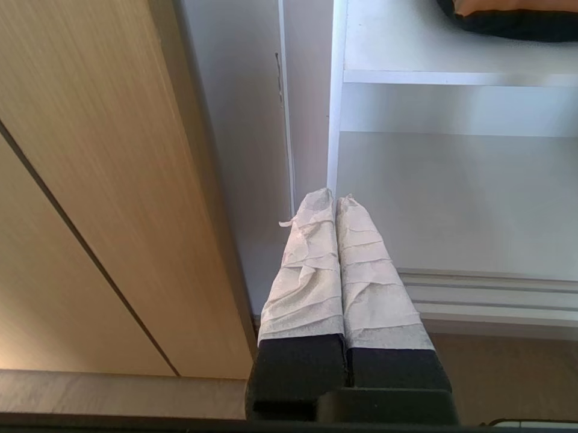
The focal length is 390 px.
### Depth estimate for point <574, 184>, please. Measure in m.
Roughly 0.917 m from the viewpoint.

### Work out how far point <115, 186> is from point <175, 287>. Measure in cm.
Looks like 15.5 cm.

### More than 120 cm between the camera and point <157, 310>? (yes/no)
No.

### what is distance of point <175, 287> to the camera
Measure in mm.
Its depth is about 432 mm.

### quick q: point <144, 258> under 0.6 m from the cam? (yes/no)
Yes.

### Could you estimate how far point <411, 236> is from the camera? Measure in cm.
Depth: 89.5 cm.

